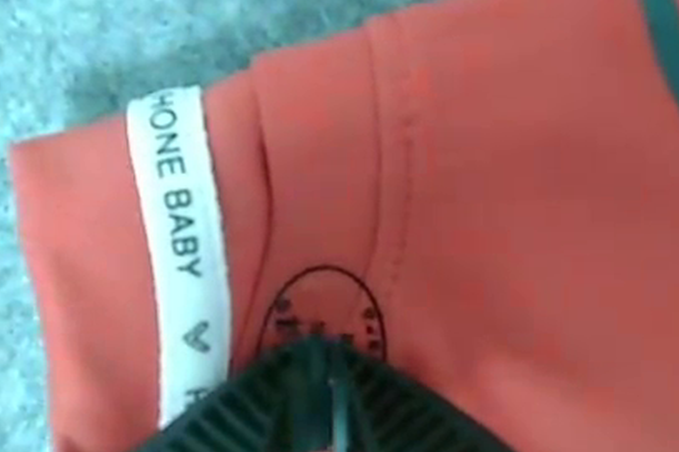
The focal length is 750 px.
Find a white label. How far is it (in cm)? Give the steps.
Location: (164, 122)
Edge pixels: (151, 259), (224, 251)
Apparent size = √((224 − 151)² + (259 − 251)²) = 73 px
Real size ≈ 1.1 cm
Depth = focal length × real size / apparent size = 750 × 1.1 / 73 = 11.3 cm
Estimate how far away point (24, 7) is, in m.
0.119
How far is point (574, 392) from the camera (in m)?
0.118
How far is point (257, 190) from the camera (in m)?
0.113
